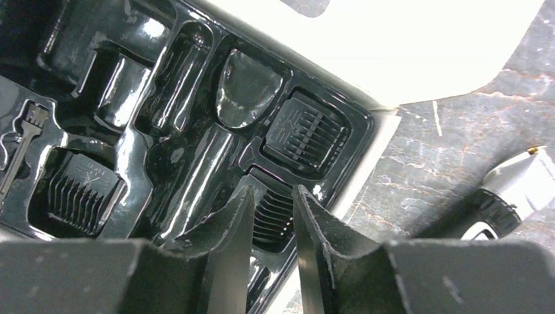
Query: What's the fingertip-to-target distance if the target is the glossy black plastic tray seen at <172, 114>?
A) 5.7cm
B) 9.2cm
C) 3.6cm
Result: B) 9.2cm
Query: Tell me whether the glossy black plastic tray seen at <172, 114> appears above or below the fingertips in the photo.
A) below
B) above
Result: B) above
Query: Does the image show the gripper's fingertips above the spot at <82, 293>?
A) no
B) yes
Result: B) yes
